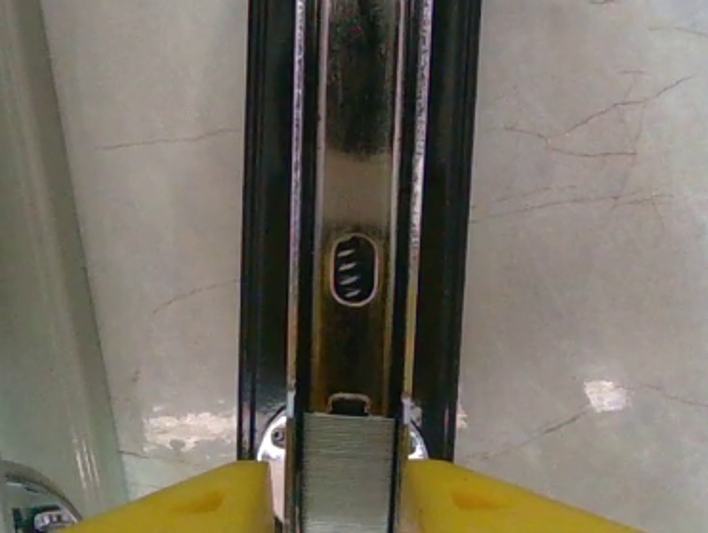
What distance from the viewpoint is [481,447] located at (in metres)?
0.133

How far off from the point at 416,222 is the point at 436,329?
0.016m

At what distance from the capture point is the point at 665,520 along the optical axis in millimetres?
136

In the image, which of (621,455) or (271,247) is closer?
(271,247)

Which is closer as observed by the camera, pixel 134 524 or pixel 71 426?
pixel 134 524

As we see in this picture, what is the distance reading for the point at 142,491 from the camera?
0.139 meters

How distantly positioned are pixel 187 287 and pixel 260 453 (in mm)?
37

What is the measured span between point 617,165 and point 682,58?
0.72 inches

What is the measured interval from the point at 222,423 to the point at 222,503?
55 millimetres

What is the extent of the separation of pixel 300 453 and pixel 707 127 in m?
0.078

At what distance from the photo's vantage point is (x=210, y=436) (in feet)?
0.442

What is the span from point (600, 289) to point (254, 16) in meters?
0.070

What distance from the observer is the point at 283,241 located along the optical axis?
9.7cm

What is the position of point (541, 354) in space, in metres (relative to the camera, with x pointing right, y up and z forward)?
(0.031, -0.014, 0.128)

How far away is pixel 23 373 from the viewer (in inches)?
5.05

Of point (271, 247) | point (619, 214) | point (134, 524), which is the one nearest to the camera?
point (134, 524)

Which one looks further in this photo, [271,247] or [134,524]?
[271,247]

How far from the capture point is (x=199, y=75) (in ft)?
0.382

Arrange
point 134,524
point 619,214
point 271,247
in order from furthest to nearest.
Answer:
point 619,214 > point 271,247 > point 134,524

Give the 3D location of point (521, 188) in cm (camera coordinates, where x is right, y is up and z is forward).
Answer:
(2.7, 1.3, 12.0)

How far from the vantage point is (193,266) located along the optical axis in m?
0.126

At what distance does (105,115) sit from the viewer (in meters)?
0.119

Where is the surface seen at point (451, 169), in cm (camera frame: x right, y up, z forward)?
(1.3, 1.3, 9.8)
